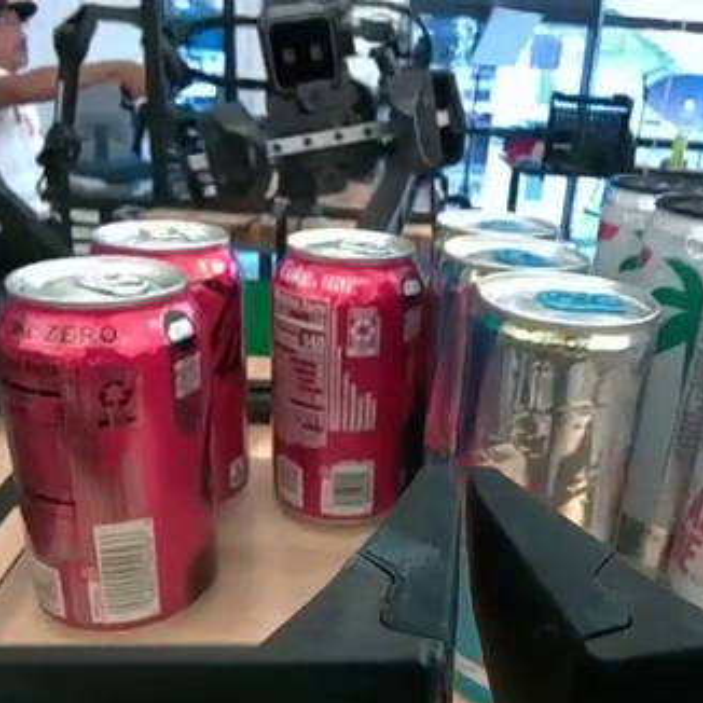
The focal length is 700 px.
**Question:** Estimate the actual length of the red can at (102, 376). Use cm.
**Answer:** 13 cm

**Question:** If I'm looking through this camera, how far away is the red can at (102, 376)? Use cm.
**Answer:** 20 cm

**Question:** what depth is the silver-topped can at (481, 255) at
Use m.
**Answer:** 0.24 m

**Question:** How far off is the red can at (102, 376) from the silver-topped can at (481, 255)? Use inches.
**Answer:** 5 in

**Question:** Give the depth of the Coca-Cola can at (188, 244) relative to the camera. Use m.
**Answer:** 0.27 m

